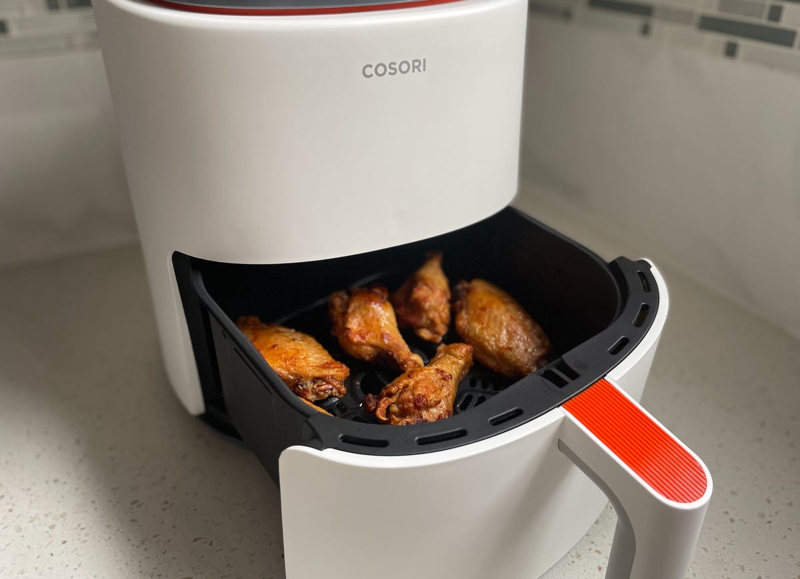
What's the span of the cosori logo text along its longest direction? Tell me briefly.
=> Roughly 36 mm at its longest.
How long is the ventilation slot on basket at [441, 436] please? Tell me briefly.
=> Looks like 24 mm.
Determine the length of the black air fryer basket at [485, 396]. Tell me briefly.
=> I'd guess 288 mm.
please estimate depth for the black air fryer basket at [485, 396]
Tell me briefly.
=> The camera is 625 mm from the black air fryer basket at [485, 396].
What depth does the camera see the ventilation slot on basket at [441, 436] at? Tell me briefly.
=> Estimated at 485 mm.
